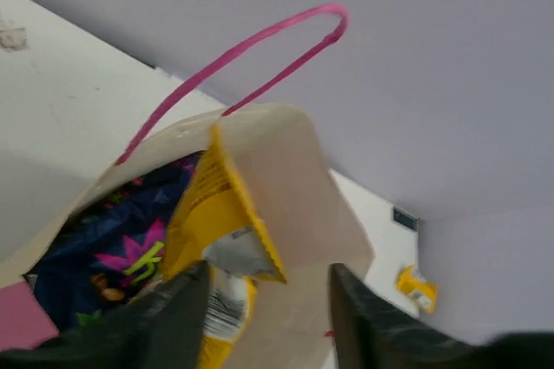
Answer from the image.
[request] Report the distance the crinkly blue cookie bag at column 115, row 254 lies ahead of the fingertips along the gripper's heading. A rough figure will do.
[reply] About 9 cm, forward only.
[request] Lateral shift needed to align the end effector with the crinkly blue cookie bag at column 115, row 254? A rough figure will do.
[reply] That's 12 cm left.
